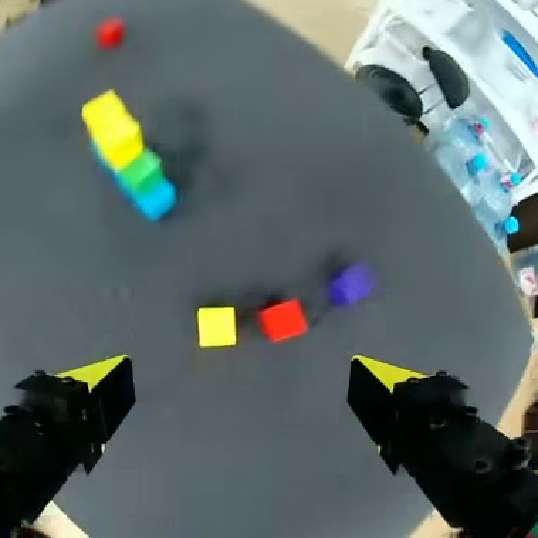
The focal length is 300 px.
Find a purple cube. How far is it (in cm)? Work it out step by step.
Pixel: (354, 286)
Opposite edges: (329, 296), (373, 275)
Span in the image = √((373 - 329)² + (296 - 275)²) = 49 px
True span ≈ 4.9 cm
Distance from the camera = focal length · true span / span in the image = 300 · 4.9 / 49 = 30.0 cm
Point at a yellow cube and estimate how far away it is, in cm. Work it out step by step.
Pixel: (216, 321)
Opposite edges: (215, 306), (218, 345)
Span in the image = √((218 - 215)² + (345 - 306)²) = 39 px
True span ≈ 3.2 cm
Distance from the camera = focal length · true span / span in the image = 300 · 3.2 / 39 = 24.6 cm
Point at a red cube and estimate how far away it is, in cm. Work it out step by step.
Pixel: (281, 321)
Opposite edges: (277, 304), (288, 339)
Span in the image = √((288 - 277)² + (339 - 304)²) = 37 px
True span ≈ 3.3 cm
Distance from the camera = focal length · true span / span in the image = 300 · 3.3 / 37 = 26.8 cm
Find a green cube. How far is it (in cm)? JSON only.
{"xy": [144, 173], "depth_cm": 23.7}
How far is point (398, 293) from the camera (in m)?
0.317
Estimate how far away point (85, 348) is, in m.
0.247
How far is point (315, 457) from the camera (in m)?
0.256
